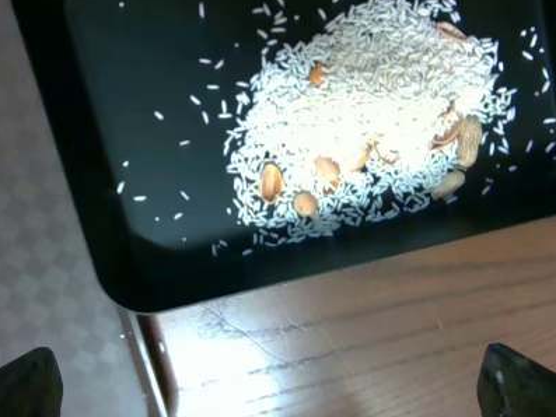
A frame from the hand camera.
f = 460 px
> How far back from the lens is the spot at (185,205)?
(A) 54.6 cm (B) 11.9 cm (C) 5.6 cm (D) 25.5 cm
D
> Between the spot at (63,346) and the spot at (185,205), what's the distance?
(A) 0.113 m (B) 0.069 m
A
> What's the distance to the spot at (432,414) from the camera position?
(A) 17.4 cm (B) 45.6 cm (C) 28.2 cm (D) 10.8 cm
C
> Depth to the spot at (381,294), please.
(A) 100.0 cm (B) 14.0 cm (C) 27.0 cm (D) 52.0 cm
C
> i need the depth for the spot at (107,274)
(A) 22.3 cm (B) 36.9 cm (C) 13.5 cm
A
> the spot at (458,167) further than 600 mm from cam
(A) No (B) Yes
A
